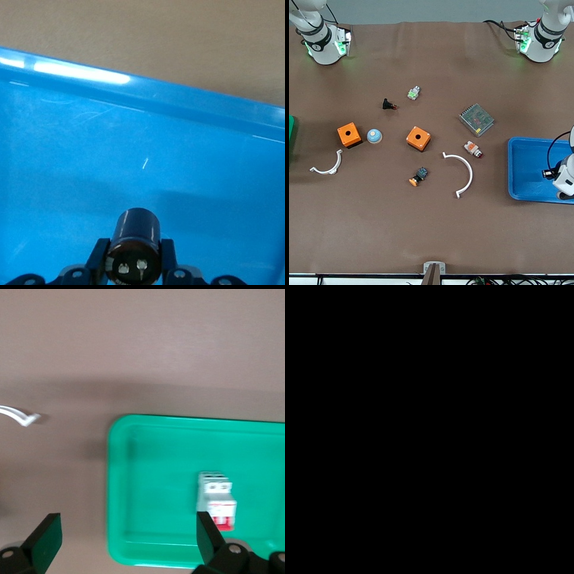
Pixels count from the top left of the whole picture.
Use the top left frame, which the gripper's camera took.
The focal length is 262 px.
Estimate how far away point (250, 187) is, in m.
0.215
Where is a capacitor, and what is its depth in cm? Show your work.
Pixel: (136, 238)
Edge pixels: (108, 249), (160, 249)
Size in pixels = 160 − 108 = 52 px
Actual size ≈ 2.7 cm
Distance = focal length × actual size / size in pixels = 262 × 2.7 / 52 = 13.6 cm
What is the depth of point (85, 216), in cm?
23.4
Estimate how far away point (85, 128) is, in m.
0.212
